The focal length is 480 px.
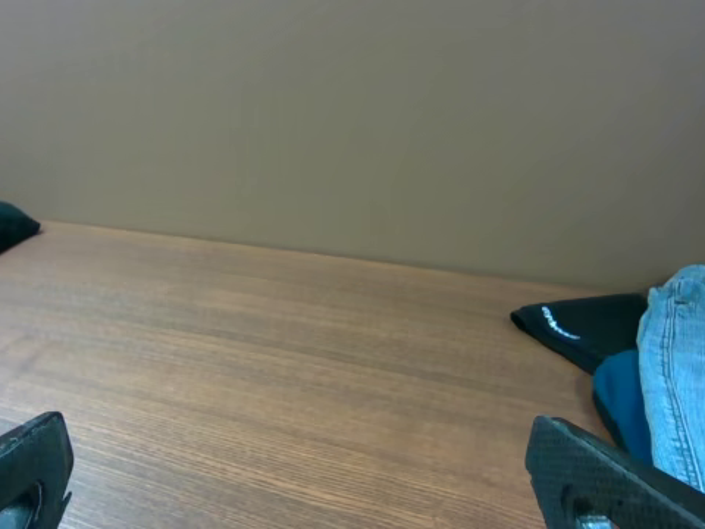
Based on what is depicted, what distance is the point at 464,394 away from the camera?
0.406 metres

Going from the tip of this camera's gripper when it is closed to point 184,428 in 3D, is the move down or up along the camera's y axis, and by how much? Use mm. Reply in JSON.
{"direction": "down", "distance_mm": 89}

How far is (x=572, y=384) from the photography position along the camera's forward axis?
0.428m

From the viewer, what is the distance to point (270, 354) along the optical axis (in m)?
0.441

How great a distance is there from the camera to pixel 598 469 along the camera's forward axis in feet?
0.255

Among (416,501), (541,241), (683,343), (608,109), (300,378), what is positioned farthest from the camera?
(541,241)

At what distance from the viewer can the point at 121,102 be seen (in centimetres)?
62.4

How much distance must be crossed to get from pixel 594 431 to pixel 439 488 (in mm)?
141

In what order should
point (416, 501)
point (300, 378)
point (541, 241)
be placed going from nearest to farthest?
point (416, 501), point (300, 378), point (541, 241)

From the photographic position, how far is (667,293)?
532mm

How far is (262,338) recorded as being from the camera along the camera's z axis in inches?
18.22

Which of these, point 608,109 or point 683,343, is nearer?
point 683,343

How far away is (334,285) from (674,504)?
1.685 ft

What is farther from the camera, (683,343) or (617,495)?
(683,343)

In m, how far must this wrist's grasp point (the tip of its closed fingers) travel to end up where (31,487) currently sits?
0.050

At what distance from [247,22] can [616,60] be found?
0.399 metres

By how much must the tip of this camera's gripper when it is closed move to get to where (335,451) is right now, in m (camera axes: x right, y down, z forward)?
(-0.004, 0.099, 0.245)

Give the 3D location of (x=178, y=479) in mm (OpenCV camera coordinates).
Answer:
(-116, 143, 306)

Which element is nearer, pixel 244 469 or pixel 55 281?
pixel 244 469

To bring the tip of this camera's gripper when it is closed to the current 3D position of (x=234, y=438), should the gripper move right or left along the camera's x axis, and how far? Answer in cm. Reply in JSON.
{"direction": "left", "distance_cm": 7.8}

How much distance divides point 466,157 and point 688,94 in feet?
0.711

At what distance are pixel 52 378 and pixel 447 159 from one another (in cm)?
47.0

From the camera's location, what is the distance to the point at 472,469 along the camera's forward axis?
13.17 inches

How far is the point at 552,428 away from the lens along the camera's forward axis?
3.58 inches

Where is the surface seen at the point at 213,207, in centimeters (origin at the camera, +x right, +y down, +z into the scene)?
(-19.9, -8.1, 66.5)

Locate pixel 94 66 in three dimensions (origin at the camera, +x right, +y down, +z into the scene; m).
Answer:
(-0.348, -0.267, 0.610)

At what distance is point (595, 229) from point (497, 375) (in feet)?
0.825
